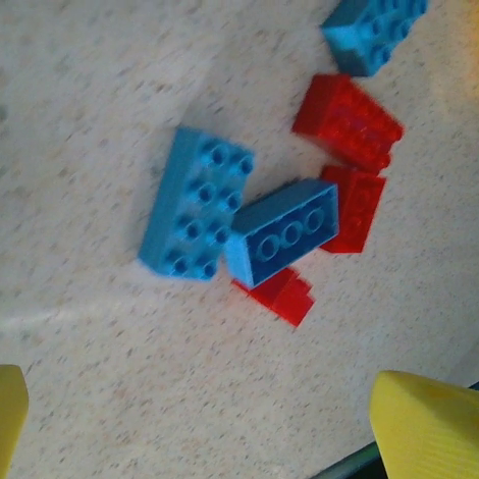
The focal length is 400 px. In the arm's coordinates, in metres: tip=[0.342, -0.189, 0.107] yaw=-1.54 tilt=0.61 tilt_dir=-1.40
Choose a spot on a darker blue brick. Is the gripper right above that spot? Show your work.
Darker blue brick: pixel (283, 232)
Spot straight below the gripper: (69, 255)
Offset right in the image ≈ 0.099 m
Offset up in the image ≈ -0.003 m
Image right, in the arm's axes = (cos(yaw), sin(yaw)) = (cos(-1.54), sin(-1.54)) = (0.031, -1.000)
Image up, in the arm's axes = (-sin(yaw), cos(yaw)) = (1.000, 0.031)
Move = offset right × image right + offset up × image up = 0.099 × (0.031, -1.000) + (-0.003) × (1.000, 0.031) = (0.000, -0.099) m
New position = tip + move = (0.342, -0.189) + (0.000, -0.099) = (0.342, -0.288) m
Length of the move = √(0.000² + (-0.099)²) = 0.099 m
Lined up (within 0.02 m)? 0.099 ≥ 0.02, so no
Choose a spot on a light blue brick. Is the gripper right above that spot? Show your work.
Light blue brick: pixel (197, 202)
Spot straight below the gripper: (69, 255)
Offset right in the image ≈ 0.047 m
Offset up in the image ≈ 0.022 m
Image right, in the arm's axes = (cos(yaw), sin(yaw)) = (cos(-1.54), sin(-1.54)) = (0.031, -1.000)
Image up, in the arm's axes = (-sin(yaw), cos(yaw)) = (1.000, 0.031)
Move = offset right × image right + offset up × image up = 0.047 × (0.031, -1.000) + 0.022 × (1.000, 0.031) = (0.023, -0.046) m
New position = tip + move = (0.342, -0.189) + (0.023, -0.046) = (0.365, -0.235) m
Length of the move = √(0.023² + (-0.046)²) = 0.051 m
Lined up (within 0.02 m)? 0.051 ≥ 0.02, so no
